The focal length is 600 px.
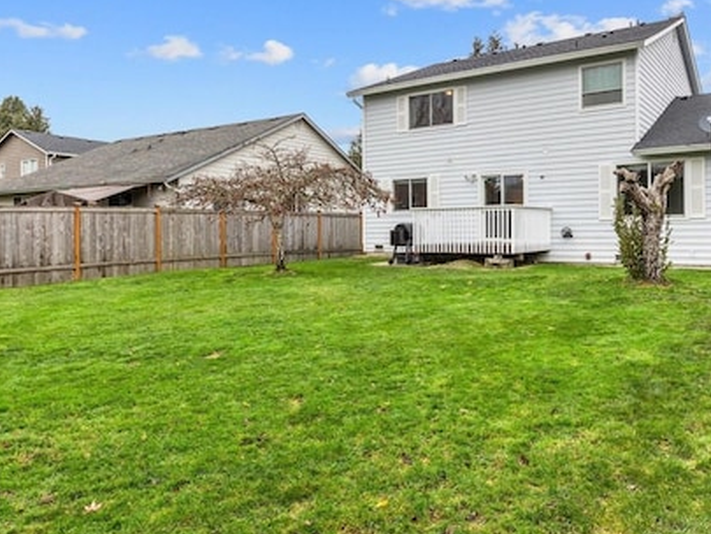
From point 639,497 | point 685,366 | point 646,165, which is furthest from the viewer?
point 646,165

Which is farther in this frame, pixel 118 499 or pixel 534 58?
pixel 534 58

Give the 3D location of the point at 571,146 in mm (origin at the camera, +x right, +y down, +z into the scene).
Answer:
(5366, -2992, 14192)

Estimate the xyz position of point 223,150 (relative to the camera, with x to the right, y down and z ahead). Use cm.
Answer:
(-468, -426, 2229)

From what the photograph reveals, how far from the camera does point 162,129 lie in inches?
1229

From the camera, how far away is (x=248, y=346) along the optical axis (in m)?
6.21

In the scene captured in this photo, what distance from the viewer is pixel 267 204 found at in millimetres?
12958

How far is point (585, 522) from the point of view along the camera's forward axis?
2670 mm

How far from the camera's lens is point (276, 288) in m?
10.8

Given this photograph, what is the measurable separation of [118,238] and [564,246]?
413 inches

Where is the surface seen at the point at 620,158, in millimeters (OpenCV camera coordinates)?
(6303, -2571, 13457)

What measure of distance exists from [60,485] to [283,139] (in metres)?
21.4

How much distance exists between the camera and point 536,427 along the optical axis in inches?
148

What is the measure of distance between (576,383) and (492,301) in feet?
13.2

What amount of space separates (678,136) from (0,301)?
13.7 meters

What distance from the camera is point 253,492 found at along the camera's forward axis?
313cm

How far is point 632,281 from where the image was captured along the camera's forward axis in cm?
957

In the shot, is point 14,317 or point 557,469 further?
point 14,317

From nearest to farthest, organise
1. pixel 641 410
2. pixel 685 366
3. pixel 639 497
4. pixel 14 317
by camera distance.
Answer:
pixel 639 497 → pixel 641 410 → pixel 685 366 → pixel 14 317

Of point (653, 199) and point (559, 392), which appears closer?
point (559, 392)

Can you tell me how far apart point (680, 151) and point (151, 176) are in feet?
54.3

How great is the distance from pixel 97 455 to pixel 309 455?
123 centimetres

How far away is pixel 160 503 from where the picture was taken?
10.1 ft
